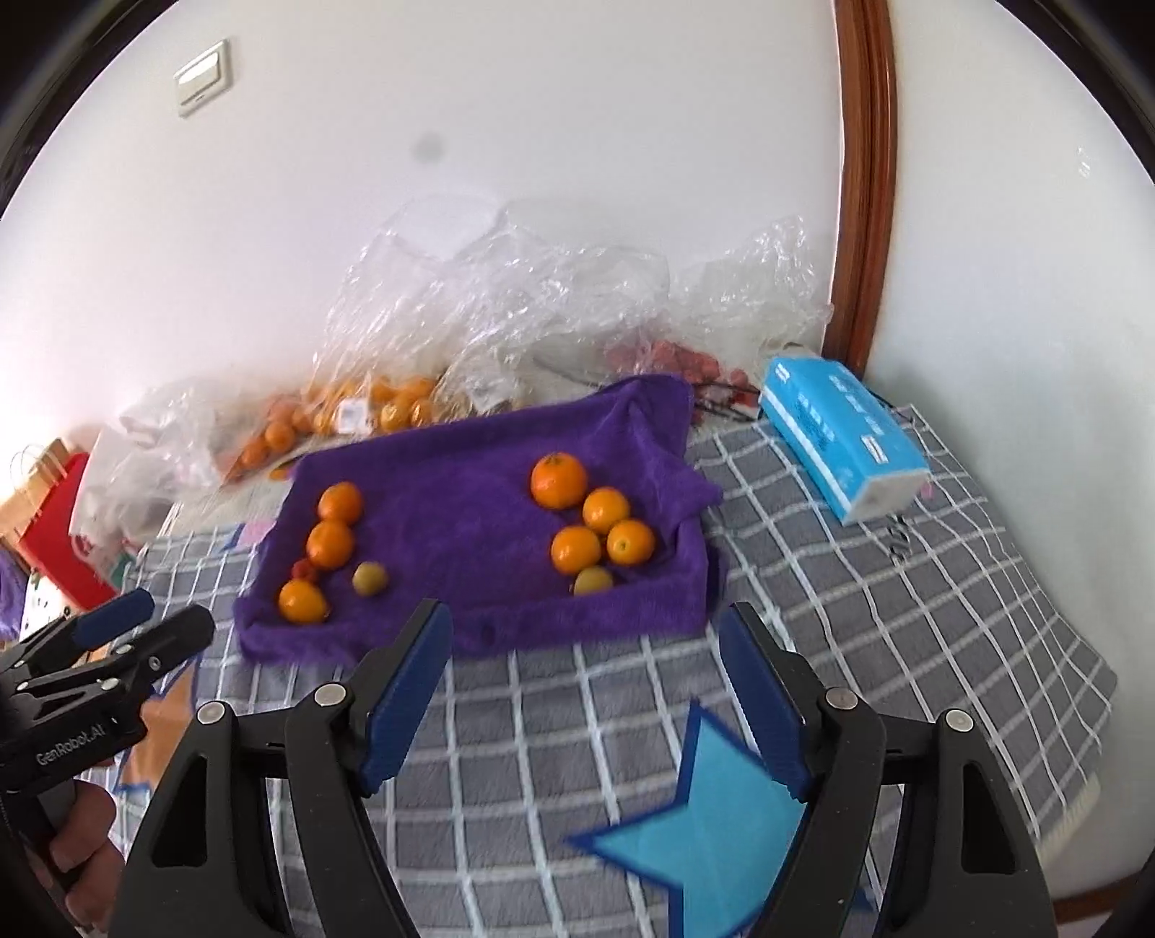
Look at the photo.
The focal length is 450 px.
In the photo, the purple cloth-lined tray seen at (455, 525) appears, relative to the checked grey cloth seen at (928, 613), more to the left.
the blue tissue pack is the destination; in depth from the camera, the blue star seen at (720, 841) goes farther
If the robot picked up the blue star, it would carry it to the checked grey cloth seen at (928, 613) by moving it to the right in the frame.
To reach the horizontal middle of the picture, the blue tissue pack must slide left.
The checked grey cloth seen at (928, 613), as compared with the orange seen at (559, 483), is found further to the right in the image.
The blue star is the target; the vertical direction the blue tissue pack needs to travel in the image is down.
